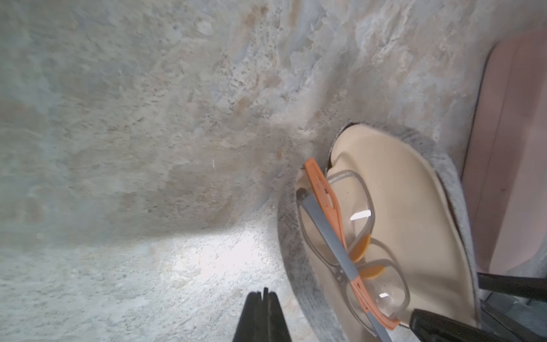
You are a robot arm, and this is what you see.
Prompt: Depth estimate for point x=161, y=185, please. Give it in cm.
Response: 9.6 centimetres

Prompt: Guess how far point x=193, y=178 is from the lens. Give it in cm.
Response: 10.0 centimetres

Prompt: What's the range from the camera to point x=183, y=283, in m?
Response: 0.112 metres

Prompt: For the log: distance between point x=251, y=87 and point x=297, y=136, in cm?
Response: 3.3 centimetres

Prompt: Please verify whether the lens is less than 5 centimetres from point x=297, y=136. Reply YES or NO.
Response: NO

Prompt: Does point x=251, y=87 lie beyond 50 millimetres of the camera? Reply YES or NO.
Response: YES

